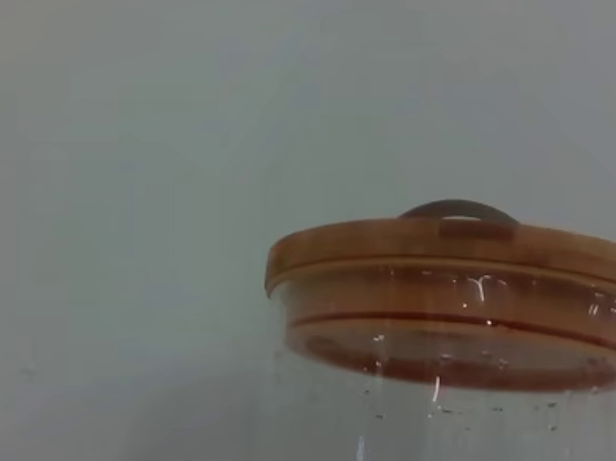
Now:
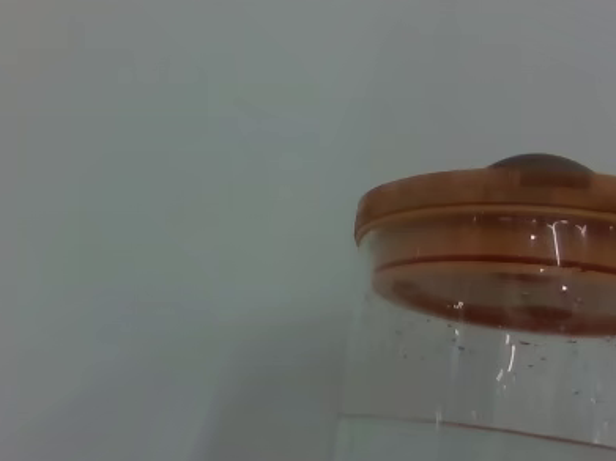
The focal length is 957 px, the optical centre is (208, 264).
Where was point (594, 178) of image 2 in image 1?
[518, 229]
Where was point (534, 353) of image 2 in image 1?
[458, 422]
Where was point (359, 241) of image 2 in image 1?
[271, 293]
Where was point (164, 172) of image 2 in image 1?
[64, 217]
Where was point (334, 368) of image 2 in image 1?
[247, 429]
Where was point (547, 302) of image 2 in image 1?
[470, 363]
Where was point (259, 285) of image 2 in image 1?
[166, 339]
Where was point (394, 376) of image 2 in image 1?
[308, 443]
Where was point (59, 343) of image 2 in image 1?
out of view
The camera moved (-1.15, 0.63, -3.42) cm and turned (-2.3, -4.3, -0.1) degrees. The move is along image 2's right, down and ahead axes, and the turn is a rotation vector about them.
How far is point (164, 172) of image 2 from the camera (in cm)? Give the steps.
Same point in image 1: (64, 217)
Lens distortion: small
Without the rotation = (64, 217) rotated by (2.3, 4.3, 0.1) degrees = (137, 179)
Disparity in x = 137 − 164 = -27 px
Pixels from centre = 137 − 208 = -71 px
Depth = (focal length × move right − pixels from centre × move ahead) ÷ disparity = (957 × (-1.15) − (-71) × (-3.42)) ÷ (-27) = (-1100.55 − 242.82) ÷ (-27) = -1343.37 ÷ (-27) = 49.8 cm
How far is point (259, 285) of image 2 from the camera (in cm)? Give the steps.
Same point in image 1: (166, 339)
Lens distortion: small
Without the rotation = (166, 339) rotated by (2.3, 4.3, 0.1) degrees = (238, 300)
Disparity in x = 238 − 259 = -21 px
Pixels from centre = 238 − 208 = 30 px
Depth = (focal length × move right − pixels from centre × move ahead) ÷ disparity = (957 × (-1.15) − 30 × (-3.42)) ÷ (-21) = (-1100.55 − (-102.6)) ÷ (-21) = -997.95 ÷ (-21) = 47.5 cm
